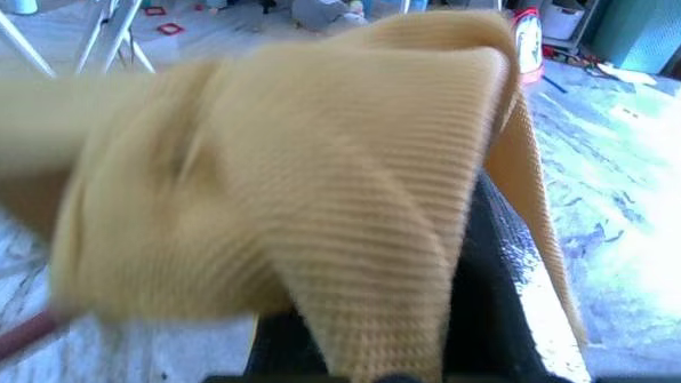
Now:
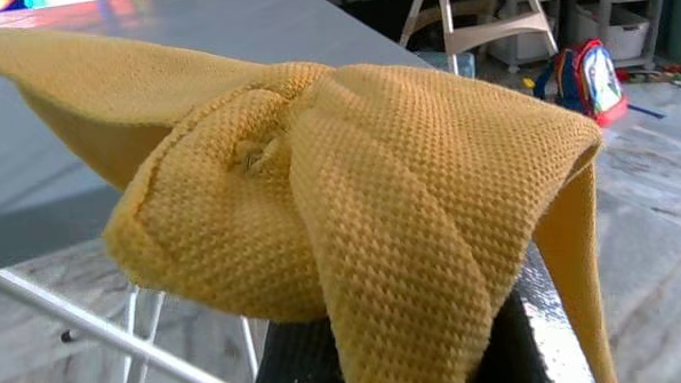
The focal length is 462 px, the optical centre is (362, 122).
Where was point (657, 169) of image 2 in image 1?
[544, 128]
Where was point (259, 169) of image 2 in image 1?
moved
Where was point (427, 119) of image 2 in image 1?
moved
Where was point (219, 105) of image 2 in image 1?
moved
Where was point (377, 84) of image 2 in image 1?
moved
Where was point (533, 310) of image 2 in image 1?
on the gripper
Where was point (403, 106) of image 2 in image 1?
moved
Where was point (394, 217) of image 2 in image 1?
moved
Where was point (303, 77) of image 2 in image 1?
moved
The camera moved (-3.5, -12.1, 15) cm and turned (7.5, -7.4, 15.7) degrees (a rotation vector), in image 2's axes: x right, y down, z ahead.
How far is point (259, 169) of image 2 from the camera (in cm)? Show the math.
In image 1: it moved, so can't triangulate
Depth by eye ≈ 6.7 cm
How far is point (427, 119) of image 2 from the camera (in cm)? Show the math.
In image 1: it moved, so can't triangulate
Depth by eye ≈ 6.7 cm
